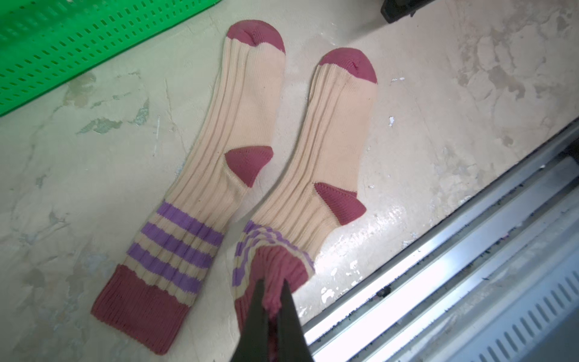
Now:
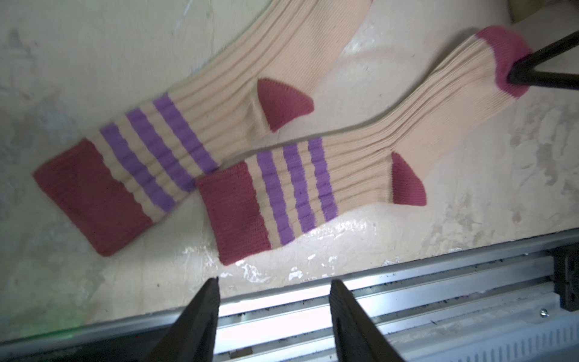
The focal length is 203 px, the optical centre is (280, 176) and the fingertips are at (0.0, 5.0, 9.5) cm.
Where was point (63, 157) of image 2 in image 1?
[107, 286]
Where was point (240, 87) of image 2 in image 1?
[214, 166]
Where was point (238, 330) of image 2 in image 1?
out of view
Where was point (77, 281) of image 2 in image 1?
out of view
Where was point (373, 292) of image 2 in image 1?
[409, 276]
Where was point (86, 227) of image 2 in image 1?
[141, 335]
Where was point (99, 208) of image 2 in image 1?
[145, 315]
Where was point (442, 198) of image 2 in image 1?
[425, 161]
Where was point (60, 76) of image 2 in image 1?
[89, 227]
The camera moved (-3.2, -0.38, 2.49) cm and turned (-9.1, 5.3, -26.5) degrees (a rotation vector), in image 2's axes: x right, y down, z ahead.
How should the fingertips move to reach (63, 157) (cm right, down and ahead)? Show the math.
In image 1: (107, 286)
Lens distortion: small
With the camera's turn undone = (107, 286) rotated by (9.1, -5.3, 26.5) degrees = (54, 162)
Parallax in x = 54 - 63 = -9 px, too small to triangulate
Estimated depth ~ 14.1 cm
Right of the camera ~ -15.2 cm
Down from the camera ~ -1.2 cm
Offset = (right, down, depth) - fingertips = (-15.2, -1.2, 14.1) - (0.0, 5.0, 9.5) = (-15.2, -6.2, 4.6) cm
Is that point where the fingertips would close? no
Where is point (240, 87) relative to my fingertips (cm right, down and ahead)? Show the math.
In image 1: (214, 166)
Lens distortion: small
With the camera's turn undone = (214, 166) rotated by (9.1, -5.3, 26.5) degrees = (211, 98)
Parallax in x = 211 - 240 = -29 px
Pixels from centre = 211 - 280 = -69 px
Depth = (focal length * move right - pixels from centre * move ahead) / parallax = (203 * (-3.2) - (-69) * 2.49) / (-29) = (-649.6 - (-171.81)) / (-29) = -477.79 / (-29) = 16.5 cm
Right of the camera ~ -3.3 cm
Down from the camera ~ -6.8 cm
Offset = (right, down, depth) - fingertips = (-3.3, -6.8, 16.5) - (0.0, 5.0, 9.5) = (-3.3, -11.8, 7.0) cm
Is that point where the fingertips would close? no
